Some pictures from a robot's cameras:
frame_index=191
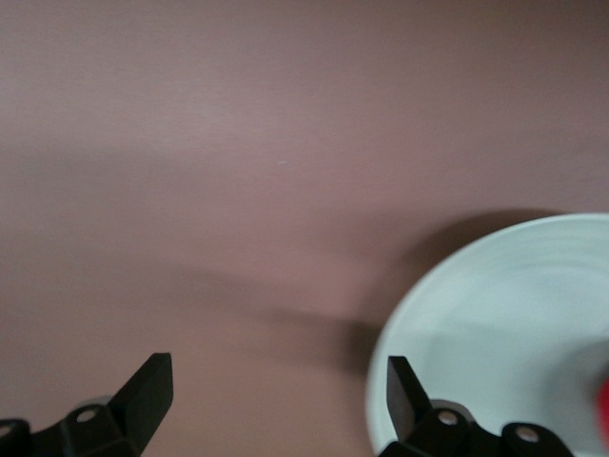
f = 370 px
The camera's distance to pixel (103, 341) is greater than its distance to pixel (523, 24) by 6.3 cm.
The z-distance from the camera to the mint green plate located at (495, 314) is 22.9 cm.
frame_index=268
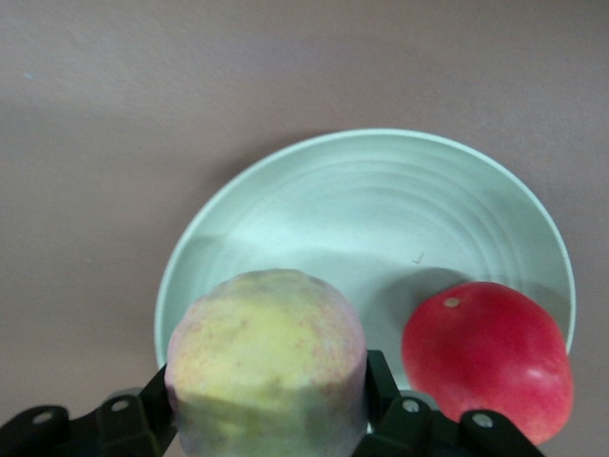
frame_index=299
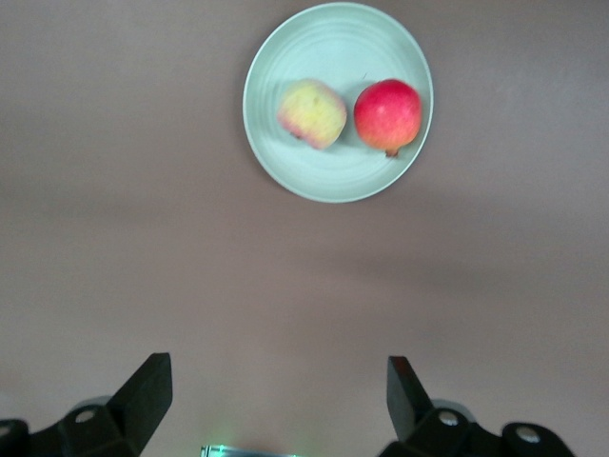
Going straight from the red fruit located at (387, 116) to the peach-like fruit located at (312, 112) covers 8.2 cm.
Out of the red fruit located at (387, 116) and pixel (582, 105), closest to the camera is the red fruit located at (387, 116).
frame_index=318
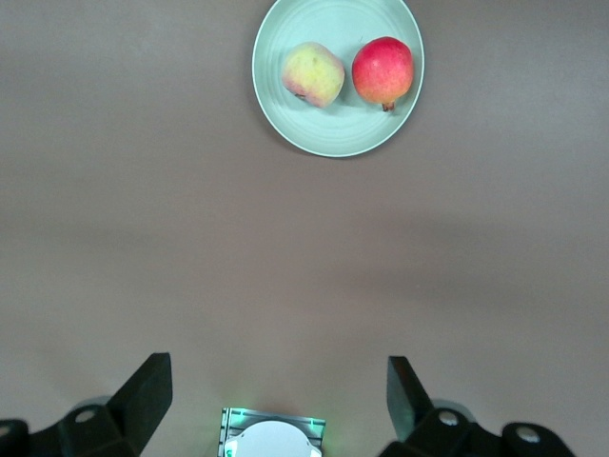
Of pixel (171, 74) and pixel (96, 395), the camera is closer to pixel (171, 74).
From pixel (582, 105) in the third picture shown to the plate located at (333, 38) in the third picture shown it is 32.8 cm.
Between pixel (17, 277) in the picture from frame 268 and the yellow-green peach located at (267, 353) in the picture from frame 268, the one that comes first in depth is the yellow-green peach located at (267, 353) in the picture from frame 268.
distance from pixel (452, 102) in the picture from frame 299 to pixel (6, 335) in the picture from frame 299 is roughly 72.8 cm
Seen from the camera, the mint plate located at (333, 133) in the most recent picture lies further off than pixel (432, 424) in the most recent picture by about 42.4 cm.
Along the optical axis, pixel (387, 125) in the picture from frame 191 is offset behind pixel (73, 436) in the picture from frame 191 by 12.8 cm.
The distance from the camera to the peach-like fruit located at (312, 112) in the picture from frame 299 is 41.0 cm.
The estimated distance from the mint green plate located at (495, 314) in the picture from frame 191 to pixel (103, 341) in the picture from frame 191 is 27.4 cm.
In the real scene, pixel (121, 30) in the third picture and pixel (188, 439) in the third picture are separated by 63.8 cm, point to point.
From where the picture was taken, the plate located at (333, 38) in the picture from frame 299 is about 42.9 cm away.
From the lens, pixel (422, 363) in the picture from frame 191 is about 23.7 cm away.
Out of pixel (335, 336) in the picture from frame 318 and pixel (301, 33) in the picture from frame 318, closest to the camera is pixel (301, 33) in the picture from frame 318.
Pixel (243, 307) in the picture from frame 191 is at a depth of 25.4 cm.
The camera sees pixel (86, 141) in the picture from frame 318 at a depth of 53.5 cm.
